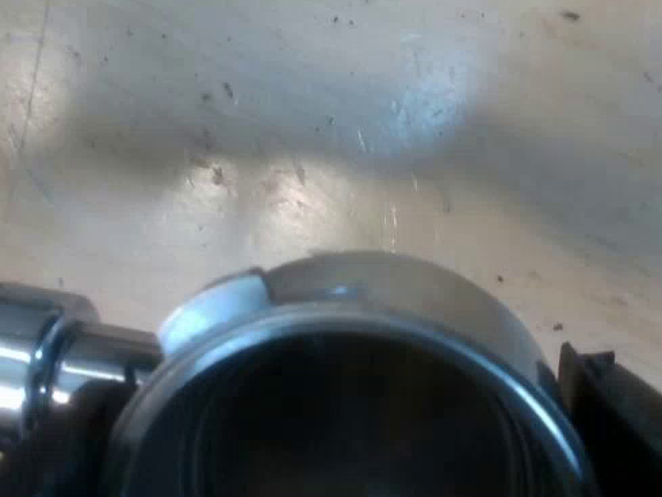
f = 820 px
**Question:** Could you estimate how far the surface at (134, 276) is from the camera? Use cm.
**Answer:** Estimated at 26.4 cm.

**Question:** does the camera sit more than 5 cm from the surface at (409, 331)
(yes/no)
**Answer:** Yes

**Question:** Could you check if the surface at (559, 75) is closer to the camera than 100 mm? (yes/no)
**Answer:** No

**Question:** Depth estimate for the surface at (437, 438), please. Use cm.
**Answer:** I'd say 12.9 cm.

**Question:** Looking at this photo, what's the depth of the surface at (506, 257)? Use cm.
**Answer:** Depth: 23.5 cm.

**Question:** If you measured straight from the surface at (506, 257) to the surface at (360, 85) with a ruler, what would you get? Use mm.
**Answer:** Best guess: 64 mm.

